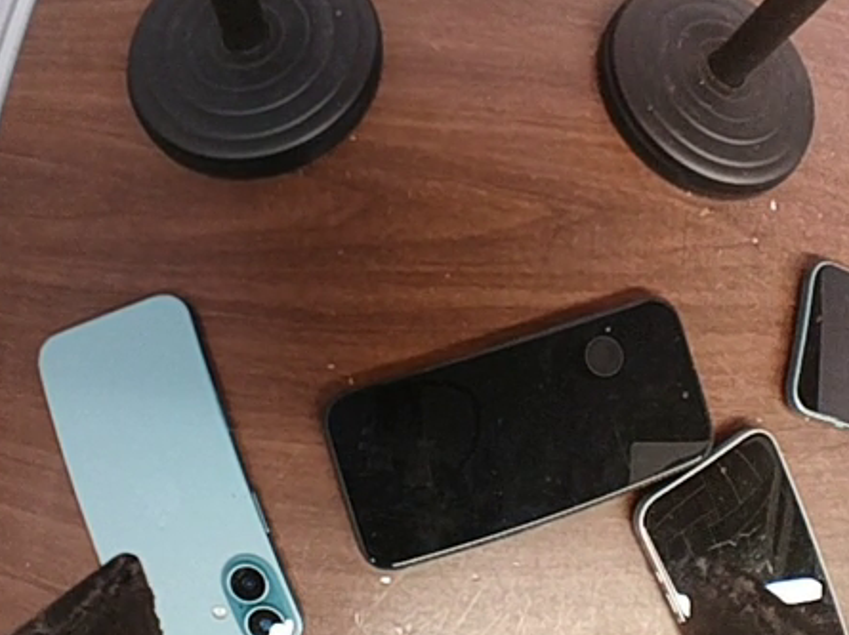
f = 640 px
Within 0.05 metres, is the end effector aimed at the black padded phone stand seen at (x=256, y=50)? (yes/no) no
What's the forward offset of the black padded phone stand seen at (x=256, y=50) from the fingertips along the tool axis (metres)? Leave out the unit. 0.199
